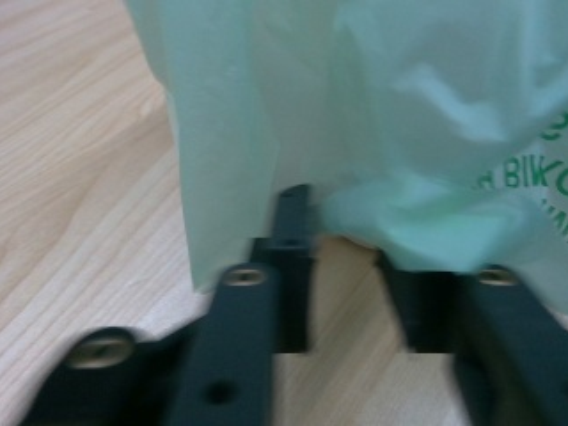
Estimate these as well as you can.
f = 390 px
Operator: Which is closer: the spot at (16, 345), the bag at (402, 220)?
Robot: The bag at (402, 220)
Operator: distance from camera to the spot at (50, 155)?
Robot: ~22.6 centimeters
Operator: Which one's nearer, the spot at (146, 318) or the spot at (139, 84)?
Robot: The spot at (146, 318)
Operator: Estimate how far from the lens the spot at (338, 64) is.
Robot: ~8.2 centimeters
